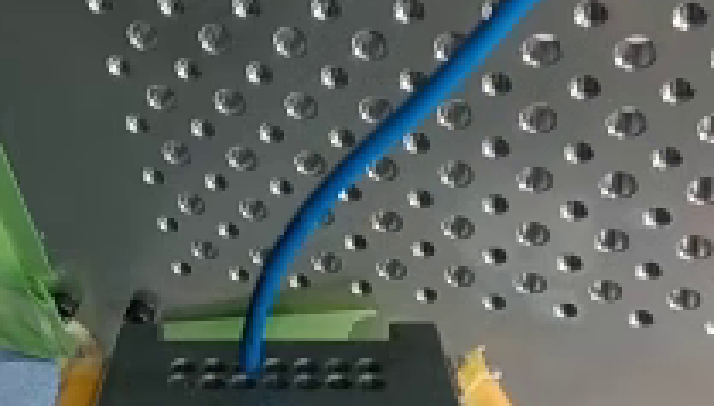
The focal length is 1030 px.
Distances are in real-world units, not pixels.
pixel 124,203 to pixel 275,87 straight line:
3.0 inches
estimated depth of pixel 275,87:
10.8 inches
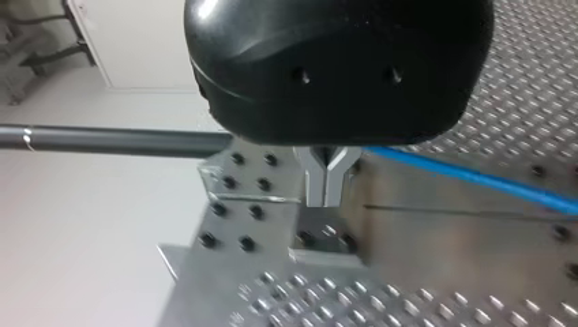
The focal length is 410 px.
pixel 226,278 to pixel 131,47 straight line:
62.2 inches
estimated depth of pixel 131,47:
64.1 inches
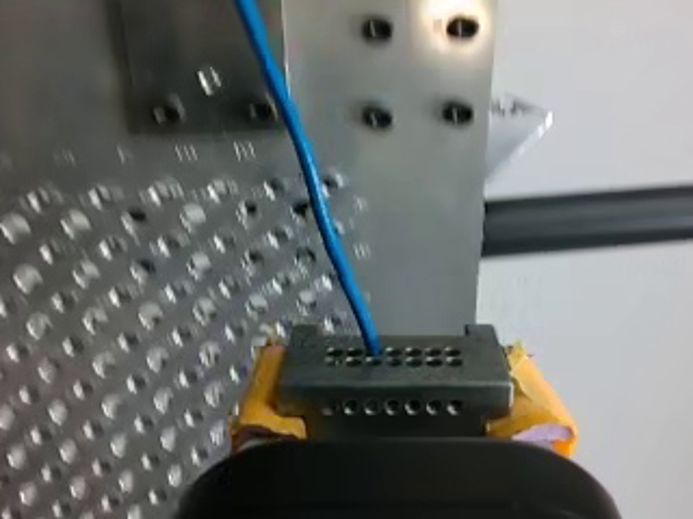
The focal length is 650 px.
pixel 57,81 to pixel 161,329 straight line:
3.8 inches
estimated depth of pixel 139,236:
9.6 inches
